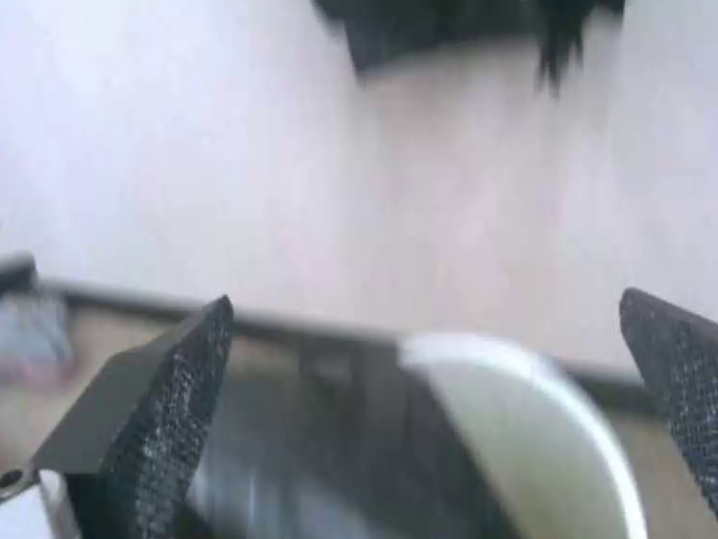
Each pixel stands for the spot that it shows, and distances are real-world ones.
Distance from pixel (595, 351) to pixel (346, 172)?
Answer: Approx. 39.5 cm.
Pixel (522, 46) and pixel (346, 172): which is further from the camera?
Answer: Pixel (346, 172).
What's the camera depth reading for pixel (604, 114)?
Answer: Approx. 48.0 cm.
